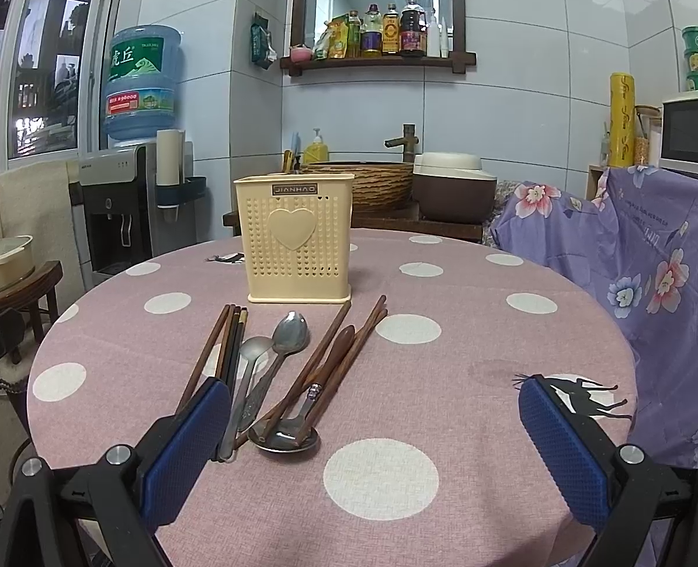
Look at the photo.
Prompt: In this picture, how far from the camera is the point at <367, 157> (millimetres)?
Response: 1385 mm.

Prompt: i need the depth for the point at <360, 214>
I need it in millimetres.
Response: 1035 mm.

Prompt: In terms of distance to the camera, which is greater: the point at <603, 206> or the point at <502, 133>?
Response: The point at <502, 133>.

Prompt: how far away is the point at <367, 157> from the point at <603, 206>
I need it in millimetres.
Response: 910 mm.

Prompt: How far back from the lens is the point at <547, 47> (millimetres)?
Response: 1031 mm.

